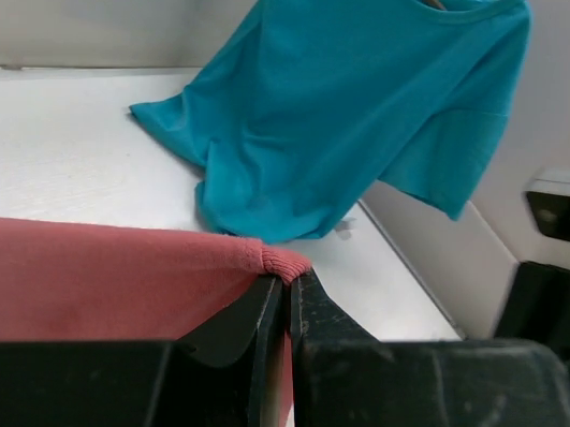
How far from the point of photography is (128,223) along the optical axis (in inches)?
20.61

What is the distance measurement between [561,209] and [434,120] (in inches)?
11.68

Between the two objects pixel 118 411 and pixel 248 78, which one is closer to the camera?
pixel 118 411

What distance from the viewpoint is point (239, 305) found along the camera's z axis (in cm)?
10.1

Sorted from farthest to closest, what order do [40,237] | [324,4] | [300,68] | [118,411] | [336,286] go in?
[336,286]
[300,68]
[324,4]
[40,237]
[118,411]

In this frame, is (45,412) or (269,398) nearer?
(45,412)

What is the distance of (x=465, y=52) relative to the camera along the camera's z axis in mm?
456

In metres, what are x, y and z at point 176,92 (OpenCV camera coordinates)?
(-0.179, -0.200, 0.709)

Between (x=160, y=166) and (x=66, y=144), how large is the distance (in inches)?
4.68

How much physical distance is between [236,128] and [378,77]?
24.8cm

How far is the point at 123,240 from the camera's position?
15.4 centimetres

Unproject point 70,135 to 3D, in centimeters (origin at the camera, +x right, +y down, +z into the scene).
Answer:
(-27.7, -10.0, 55.5)

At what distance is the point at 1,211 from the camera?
45.5 cm

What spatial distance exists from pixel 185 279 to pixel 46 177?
43.6 centimetres

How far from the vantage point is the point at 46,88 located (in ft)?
1.91

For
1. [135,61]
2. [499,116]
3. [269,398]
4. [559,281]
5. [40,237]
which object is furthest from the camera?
[135,61]

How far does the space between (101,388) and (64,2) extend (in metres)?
0.67

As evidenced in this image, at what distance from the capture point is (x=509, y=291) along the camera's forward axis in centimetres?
24.9

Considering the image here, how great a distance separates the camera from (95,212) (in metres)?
0.51

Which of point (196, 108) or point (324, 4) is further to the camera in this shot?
point (196, 108)

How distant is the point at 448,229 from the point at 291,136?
0.33 metres

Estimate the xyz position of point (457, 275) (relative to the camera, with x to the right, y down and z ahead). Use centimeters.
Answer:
(31.7, 11.3, 75.0)

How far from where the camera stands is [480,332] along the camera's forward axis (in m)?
0.75
